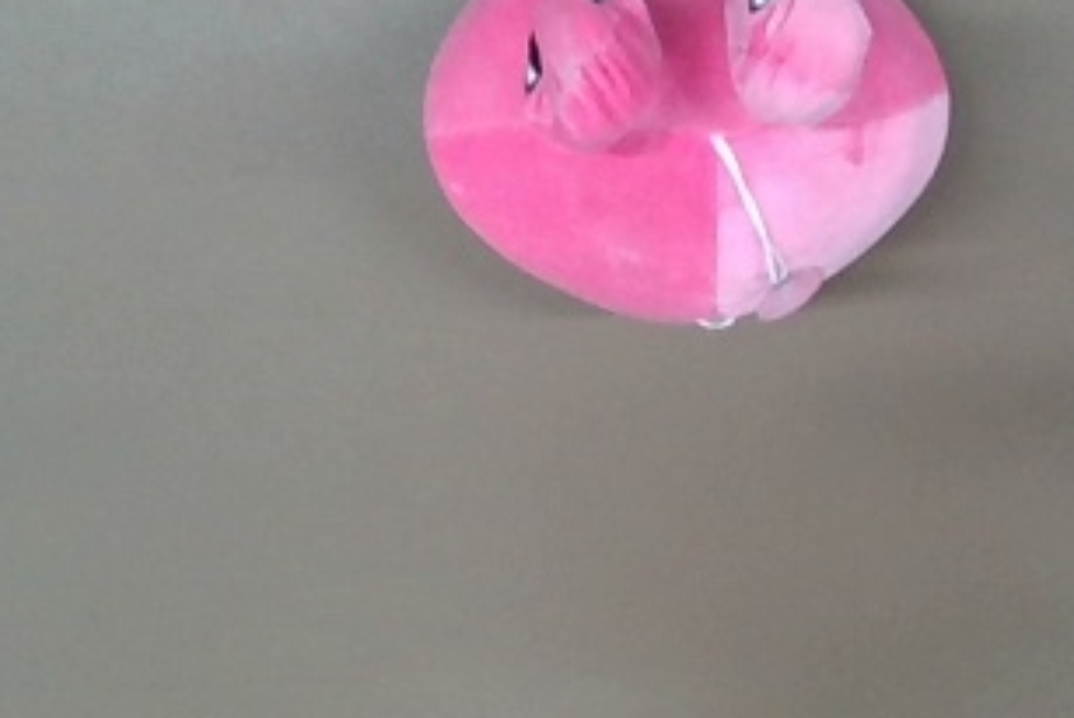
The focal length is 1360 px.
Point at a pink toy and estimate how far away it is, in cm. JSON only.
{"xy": [683, 117], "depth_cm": 42.8}
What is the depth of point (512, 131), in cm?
45.9
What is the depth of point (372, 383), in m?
0.597
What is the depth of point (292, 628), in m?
0.618
